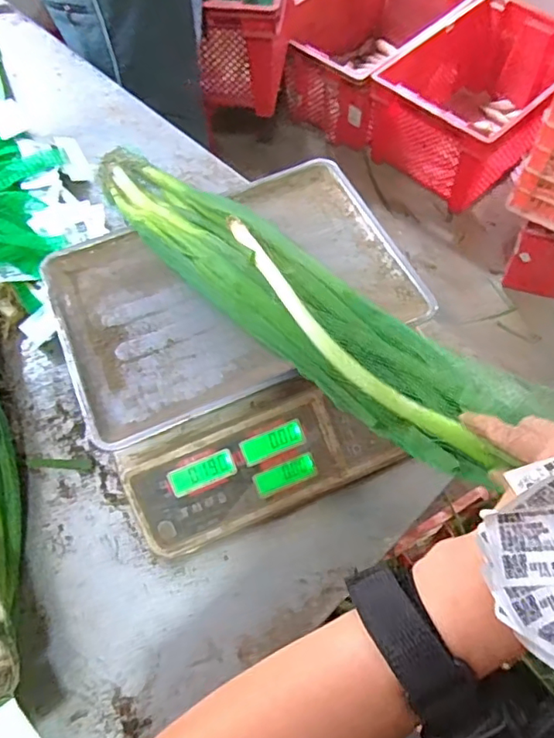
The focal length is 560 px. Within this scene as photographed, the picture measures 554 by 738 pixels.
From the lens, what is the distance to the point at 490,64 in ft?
6.67

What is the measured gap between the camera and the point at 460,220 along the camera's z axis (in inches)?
73.09

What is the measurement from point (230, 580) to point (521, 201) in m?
1.23

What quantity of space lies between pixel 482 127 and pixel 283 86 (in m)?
0.72

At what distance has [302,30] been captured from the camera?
178.2 cm

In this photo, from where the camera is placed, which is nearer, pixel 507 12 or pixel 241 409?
pixel 241 409

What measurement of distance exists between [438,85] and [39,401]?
2046mm

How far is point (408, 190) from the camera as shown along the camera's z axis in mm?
1932

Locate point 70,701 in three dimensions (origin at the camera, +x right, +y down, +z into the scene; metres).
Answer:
(-0.182, 0.293, 0.494)

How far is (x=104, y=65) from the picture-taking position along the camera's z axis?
108.1cm

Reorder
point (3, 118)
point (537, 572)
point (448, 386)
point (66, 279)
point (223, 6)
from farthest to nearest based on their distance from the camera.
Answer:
point (223, 6), point (3, 118), point (66, 279), point (448, 386), point (537, 572)

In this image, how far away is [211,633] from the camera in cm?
51.3

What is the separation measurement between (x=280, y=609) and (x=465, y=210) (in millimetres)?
1626

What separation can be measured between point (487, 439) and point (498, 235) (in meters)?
1.65

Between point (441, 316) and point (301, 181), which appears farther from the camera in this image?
point (441, 316)

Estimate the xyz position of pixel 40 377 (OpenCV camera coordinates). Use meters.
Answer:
(-0.274, 0.009, 0.649)

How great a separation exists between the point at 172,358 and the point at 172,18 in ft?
2.71

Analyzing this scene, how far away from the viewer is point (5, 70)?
90.3 centimetres

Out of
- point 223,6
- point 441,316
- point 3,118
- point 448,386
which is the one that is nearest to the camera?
point 448,386

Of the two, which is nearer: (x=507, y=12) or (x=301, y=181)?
(x=301, y=181)

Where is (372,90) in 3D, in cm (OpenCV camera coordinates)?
(29.6, -86.5, 173.8)

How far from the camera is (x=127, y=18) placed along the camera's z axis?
101.9 centimetres

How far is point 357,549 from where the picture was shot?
56.3 centimetres
